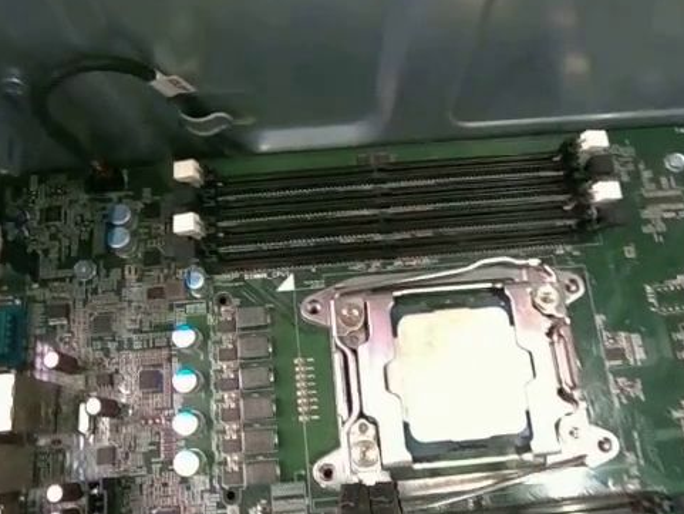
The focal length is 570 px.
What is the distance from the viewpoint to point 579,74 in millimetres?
196

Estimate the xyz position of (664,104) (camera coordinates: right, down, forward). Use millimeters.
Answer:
(124, -58, 220)

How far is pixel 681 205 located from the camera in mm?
219

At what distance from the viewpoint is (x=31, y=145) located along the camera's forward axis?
195 mm

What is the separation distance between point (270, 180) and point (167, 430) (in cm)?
9.7

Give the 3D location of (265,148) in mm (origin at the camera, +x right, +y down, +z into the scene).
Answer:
(-30, -42, 220)

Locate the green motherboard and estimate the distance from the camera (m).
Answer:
(677, 295), 0.207 m

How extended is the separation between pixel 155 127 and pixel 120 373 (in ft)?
0.28

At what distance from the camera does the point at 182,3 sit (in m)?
0.15

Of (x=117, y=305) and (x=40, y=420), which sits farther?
(x=117, y=305)

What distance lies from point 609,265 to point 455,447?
0.295 feet

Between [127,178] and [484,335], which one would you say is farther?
[127,178]

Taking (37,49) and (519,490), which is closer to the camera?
(37,49)

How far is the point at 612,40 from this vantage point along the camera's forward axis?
180 millimetres

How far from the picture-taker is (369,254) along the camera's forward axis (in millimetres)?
206

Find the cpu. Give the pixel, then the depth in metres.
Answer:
(464, 372), 0.188 metres

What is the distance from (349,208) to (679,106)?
134 millimetres

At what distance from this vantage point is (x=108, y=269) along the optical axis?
0.20 m

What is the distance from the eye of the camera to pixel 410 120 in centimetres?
21.2
